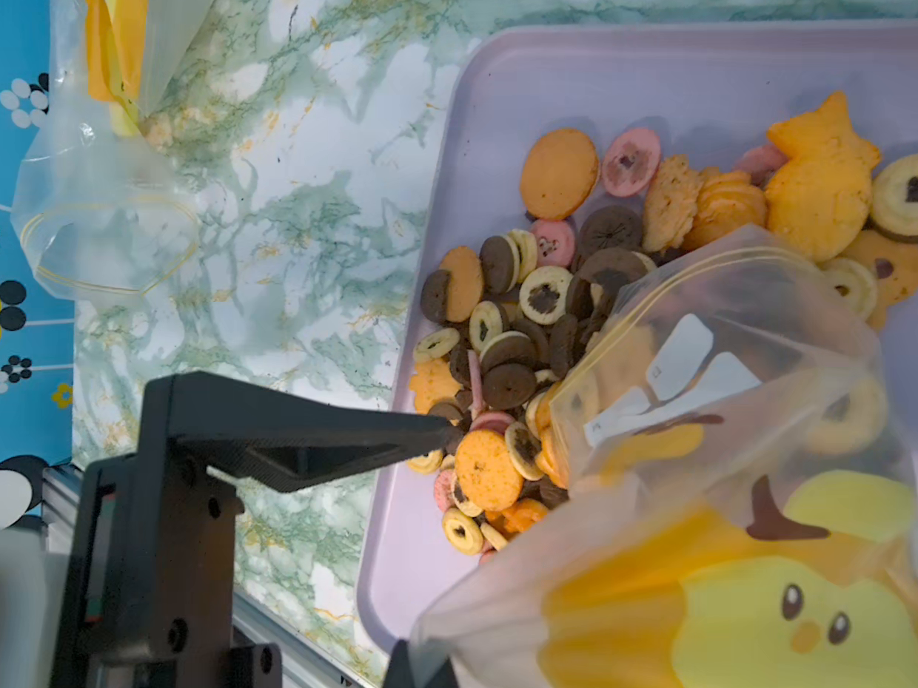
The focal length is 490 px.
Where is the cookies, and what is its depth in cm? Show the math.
Pixel: (510, 383)
Edge pixels: (484, 396), (534, 376)
Size in the image = √((534 − 484)² + (396 − 376)²) = 54 px
True size ≈ 2.7 cm
Depth = focal length × true size / size in the image = 490 × 2.7 / 54 = 24.5 cm
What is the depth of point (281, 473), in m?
0.172
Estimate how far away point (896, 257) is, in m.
0.199
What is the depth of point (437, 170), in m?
0.300
